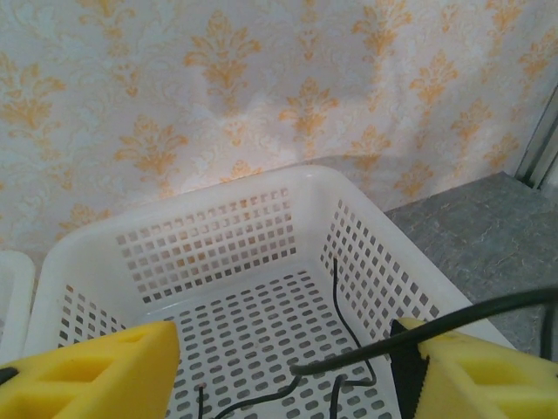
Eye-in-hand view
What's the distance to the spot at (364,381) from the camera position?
27.6 centimeters
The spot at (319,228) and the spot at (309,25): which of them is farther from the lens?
the spot at (319,228)
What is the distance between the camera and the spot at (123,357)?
7.1 centimeters
